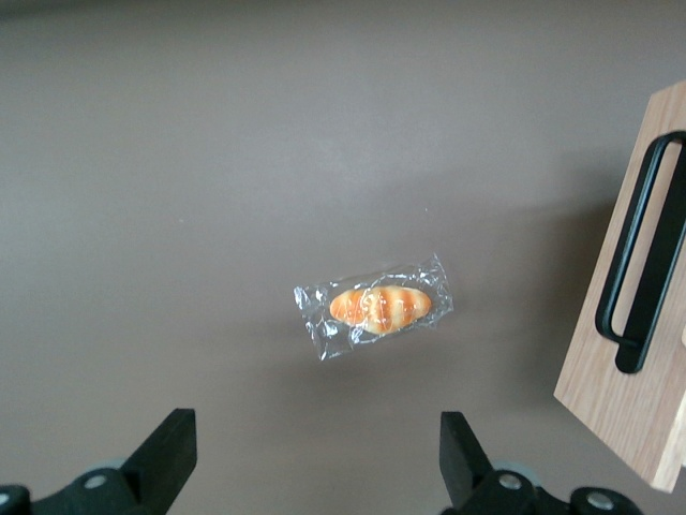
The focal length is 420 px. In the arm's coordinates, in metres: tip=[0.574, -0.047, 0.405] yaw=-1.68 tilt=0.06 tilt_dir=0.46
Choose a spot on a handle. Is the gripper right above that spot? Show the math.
Handle: pixel (660, 259)
Where the gripper would land: (344, 266)
Gap right in the image ≈ 0.241 m
Gap up in the image ≈ 0.034 m
Image right, in the arm's axes = (cos(yaw), sin(yaw)) = (cos(-1.68), sin(-1.68)) = (-0.109, -0.994)
Image up, in the arm's axes = (-sin(yaw), cos(yaw)) = (0.994, -0.109)
Move = gap right · image right + gap up · image up = 0.241 · (-0.109, -0.994) + 0.034 · (0.994, -0.109) = (0.008, -0.243) m
Goal = tip + move = (0.574, -0.047) + (0.008, -0.243) = (0.582, -0.290) m
Length of the move = √(0.008² + (-0.243)²) = 0.243 m
Lined up (within 0.02 m)? 0.243 ≥ 0.02, so no
